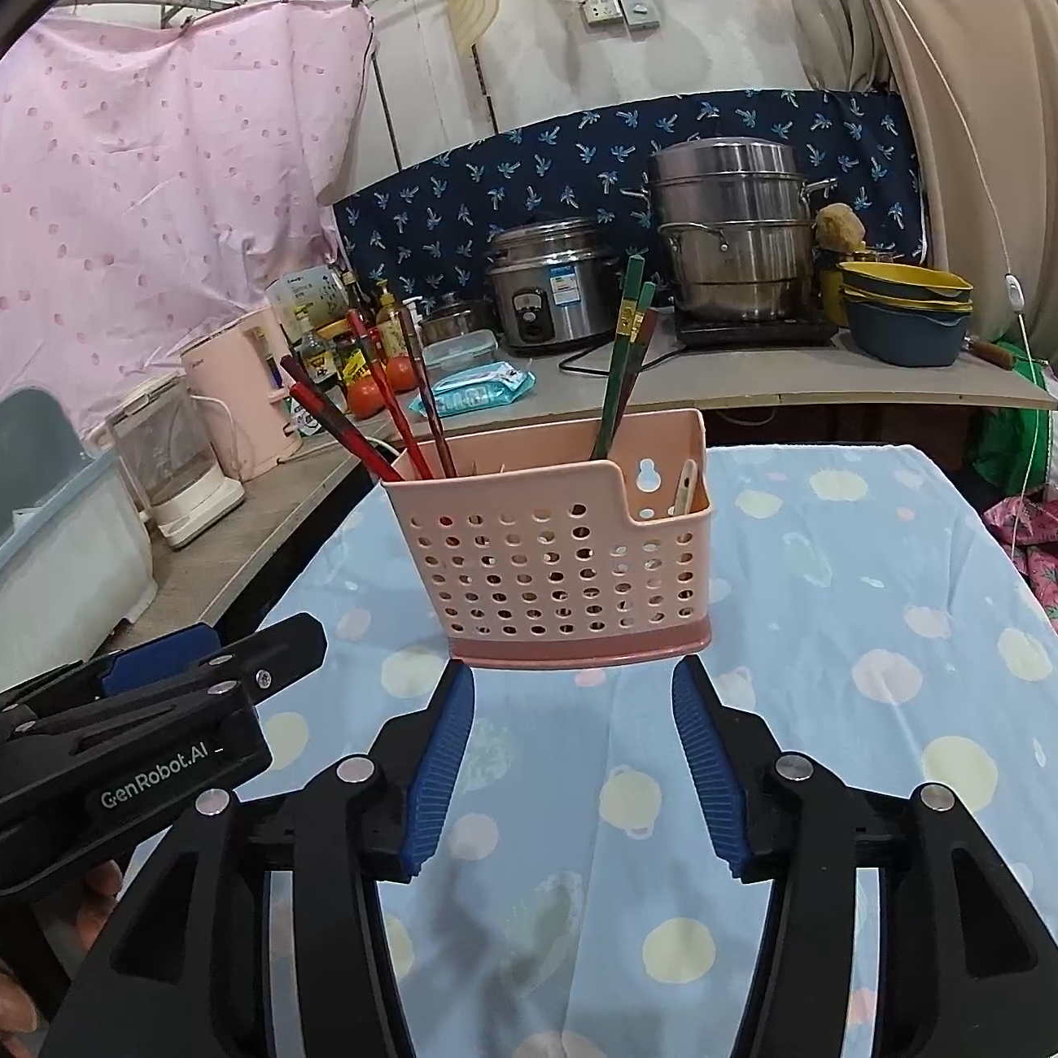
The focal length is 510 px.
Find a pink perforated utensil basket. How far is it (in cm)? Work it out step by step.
Pixel: (549, 556)
Edges: (415, 562), (709, 530)
Apparent span = √((709 - 415)² + (562 - 530)²) = 296 px
True span ≈ 17.7 cm
Depth = focal length × true span / apparent span = 510 × 17.7 / 296 = 30.5 cm
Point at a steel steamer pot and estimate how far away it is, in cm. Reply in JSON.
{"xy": [730, 200], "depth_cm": 62.3}
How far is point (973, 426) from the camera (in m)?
0.674
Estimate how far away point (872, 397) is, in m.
0.569
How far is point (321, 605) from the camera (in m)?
0.429
